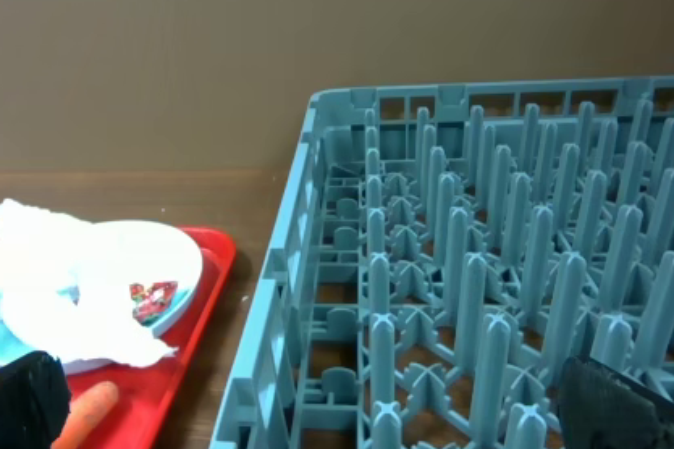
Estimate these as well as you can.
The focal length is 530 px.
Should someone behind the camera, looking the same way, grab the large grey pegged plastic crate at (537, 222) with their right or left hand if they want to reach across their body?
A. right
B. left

B

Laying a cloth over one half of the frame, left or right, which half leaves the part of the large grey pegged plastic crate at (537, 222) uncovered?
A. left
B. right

A

